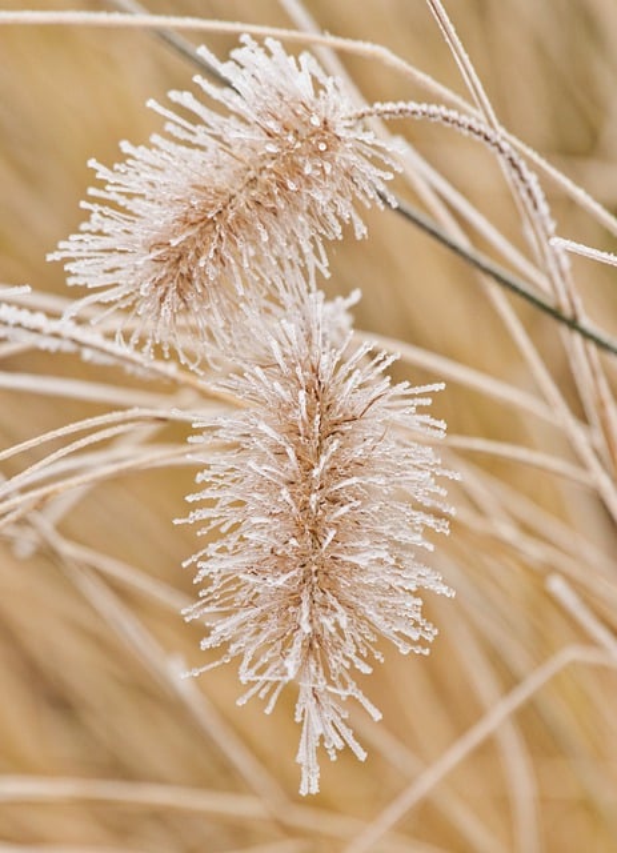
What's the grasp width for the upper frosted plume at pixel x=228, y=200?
around 3.9 cm
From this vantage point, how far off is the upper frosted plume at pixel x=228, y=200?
around 25.8 cm
